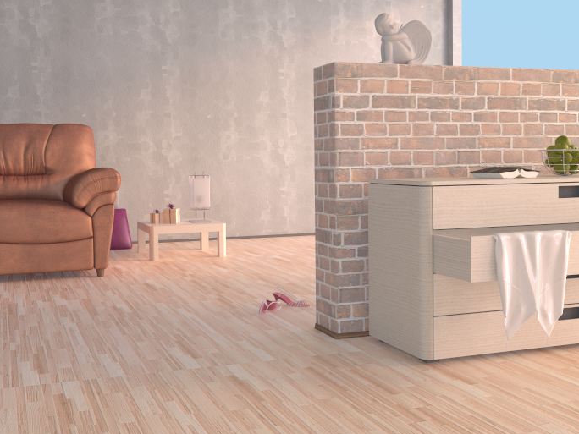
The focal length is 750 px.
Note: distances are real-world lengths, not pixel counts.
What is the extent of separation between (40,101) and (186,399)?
433 centimetres

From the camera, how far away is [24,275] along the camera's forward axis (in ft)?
14.9

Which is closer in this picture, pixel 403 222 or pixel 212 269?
pixel 403 222

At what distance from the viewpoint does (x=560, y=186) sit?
2.72m

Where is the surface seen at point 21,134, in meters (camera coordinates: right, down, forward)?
(-1.80, -0.55, 4.94)

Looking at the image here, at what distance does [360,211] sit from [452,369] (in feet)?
2.34

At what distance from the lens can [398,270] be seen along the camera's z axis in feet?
8.73

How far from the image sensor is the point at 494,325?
2.61 m

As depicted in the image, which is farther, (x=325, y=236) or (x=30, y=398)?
(x=325, y=236)

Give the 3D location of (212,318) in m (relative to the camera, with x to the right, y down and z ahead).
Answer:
(-0.34, 0.44, 3.29)

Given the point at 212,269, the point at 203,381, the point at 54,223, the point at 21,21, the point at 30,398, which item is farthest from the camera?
the point at 21,21

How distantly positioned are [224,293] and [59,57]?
3.04m

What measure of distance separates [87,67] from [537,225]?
4.27 metres

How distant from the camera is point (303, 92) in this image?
6.71 m

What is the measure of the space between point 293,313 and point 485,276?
1226 millimetres

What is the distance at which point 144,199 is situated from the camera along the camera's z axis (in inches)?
246

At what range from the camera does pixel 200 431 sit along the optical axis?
192 cm

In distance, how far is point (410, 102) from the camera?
2.96 meters

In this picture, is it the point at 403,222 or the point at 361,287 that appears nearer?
the point at 403,222

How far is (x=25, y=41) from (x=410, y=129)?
13.0 feet

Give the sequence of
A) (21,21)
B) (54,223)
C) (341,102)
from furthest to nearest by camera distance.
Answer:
(21,21), (54,223), (341,102)

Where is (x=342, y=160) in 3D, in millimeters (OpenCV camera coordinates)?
(201, -217, 2868)

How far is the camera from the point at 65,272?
15.2ft
